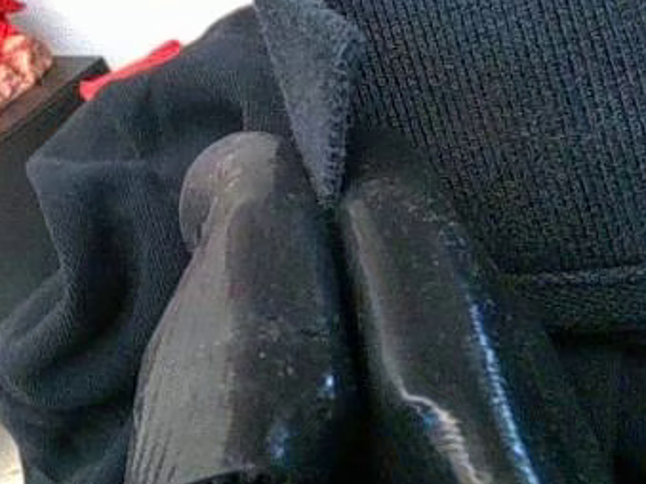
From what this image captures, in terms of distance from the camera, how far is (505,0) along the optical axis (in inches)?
3.50

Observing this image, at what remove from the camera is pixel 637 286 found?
0.09 meters

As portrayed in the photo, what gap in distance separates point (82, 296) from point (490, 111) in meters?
0.08

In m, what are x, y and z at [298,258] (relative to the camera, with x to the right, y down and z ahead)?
(-0.002, 0.001, 0.064)

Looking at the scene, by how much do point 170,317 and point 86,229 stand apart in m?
0.07

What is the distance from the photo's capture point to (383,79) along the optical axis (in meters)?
0.09

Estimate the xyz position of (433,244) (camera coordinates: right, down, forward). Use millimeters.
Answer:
(9, 0, 65)

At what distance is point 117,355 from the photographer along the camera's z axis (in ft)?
0.48

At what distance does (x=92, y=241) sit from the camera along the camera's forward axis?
0.13m

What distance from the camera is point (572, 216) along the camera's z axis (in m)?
0.09

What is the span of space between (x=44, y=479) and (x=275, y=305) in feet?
0.47

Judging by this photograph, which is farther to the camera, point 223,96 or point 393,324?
point 223,96

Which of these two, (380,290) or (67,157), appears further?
(67,157)

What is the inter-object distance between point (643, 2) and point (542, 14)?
11 millimetres

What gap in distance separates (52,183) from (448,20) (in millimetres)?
79

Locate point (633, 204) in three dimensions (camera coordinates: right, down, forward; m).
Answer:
(0.035, -0.004, 0.091)

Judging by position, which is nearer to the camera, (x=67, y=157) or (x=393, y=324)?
(x=393, y=324)

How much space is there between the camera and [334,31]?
7.2 centimetres

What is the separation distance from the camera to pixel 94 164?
13.6 cm

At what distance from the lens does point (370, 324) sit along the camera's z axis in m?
0.06
